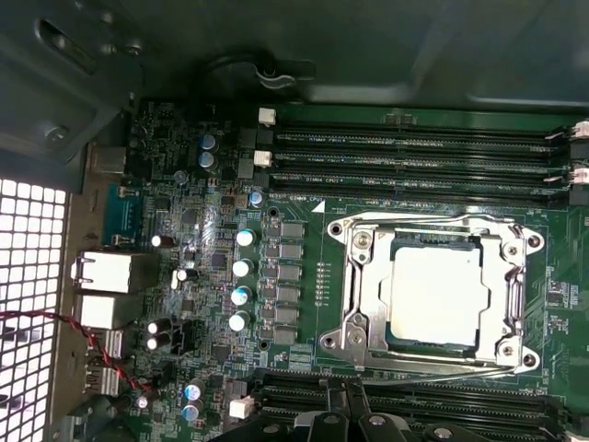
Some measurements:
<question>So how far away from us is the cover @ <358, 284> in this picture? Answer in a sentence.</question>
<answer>The camera is 17 cm from the cover @ <358, 284>.</answer>
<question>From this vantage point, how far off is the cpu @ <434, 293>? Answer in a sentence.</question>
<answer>It's roughly 17 cm from the lens.</answer>
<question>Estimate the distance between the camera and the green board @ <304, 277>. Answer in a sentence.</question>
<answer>The camera is 18 cm from the green board @ <304, 277>.</answer>
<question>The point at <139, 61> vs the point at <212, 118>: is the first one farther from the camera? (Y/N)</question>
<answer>N</answer>
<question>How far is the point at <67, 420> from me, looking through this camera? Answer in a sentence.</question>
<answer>I'd say 16 cm.</answer>
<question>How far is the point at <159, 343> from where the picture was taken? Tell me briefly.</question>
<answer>Close to 18 cm.</answer>
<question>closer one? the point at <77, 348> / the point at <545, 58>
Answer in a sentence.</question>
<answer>The point at <545, 58> is closer to the camera.</answer>
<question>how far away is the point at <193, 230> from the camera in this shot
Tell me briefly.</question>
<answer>About 19 cm from the camera.</answer>
